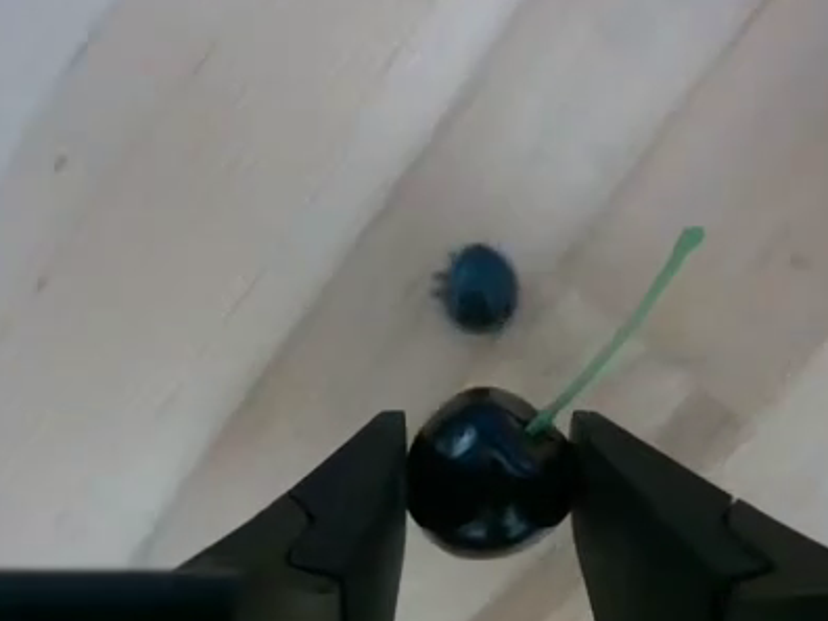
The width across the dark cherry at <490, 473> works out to 2.4 cm.
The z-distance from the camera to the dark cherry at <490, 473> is 9.9 cm.
